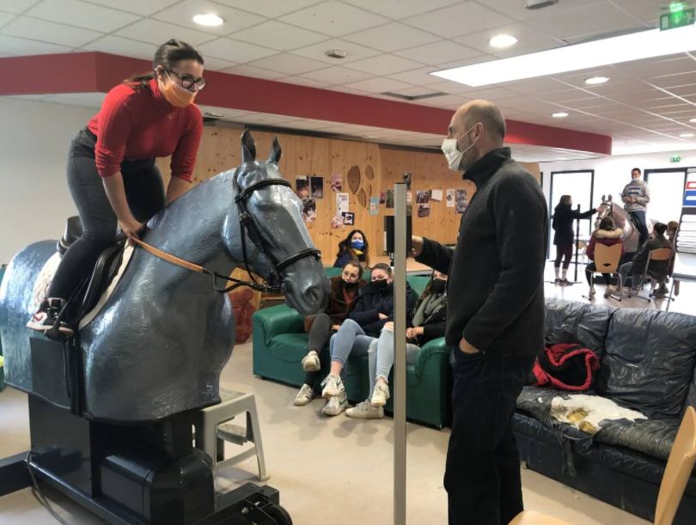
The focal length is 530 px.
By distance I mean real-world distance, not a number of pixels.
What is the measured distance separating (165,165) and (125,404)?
15.4ft

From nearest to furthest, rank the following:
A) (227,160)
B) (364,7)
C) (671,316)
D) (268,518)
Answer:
(268,518), (671,316), (364,7), (227,160)

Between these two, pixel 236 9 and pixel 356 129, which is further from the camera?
pixel 356 129

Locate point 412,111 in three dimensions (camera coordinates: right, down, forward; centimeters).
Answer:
(85, -199, 693)

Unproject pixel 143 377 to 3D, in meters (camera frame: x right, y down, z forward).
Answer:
(-0.64, 0.36, 1.66)

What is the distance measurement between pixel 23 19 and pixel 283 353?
3009 millimetres

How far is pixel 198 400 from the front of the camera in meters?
1.77

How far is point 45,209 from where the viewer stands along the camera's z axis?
5.33 m

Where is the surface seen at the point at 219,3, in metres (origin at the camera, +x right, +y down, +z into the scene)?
(-0.83, -1.67, 3.40)

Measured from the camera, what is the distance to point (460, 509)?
1739mm

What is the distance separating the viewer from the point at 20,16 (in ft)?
11.7

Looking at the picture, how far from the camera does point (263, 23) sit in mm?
3791

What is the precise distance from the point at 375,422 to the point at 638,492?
1630 mm

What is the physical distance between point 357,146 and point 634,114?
4026 mm

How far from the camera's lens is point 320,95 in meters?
5.98

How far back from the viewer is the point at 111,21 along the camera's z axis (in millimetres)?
3674

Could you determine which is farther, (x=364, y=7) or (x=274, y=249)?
(x=364, y=7)

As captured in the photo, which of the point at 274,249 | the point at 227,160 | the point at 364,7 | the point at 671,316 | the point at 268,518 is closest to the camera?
the point at 274,249

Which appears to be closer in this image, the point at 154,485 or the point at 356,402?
the point at 154,485

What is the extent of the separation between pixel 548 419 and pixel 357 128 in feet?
16.0

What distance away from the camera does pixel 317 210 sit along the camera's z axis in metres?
7.61

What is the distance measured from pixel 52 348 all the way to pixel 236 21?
272 cm

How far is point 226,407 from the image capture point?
261 cm
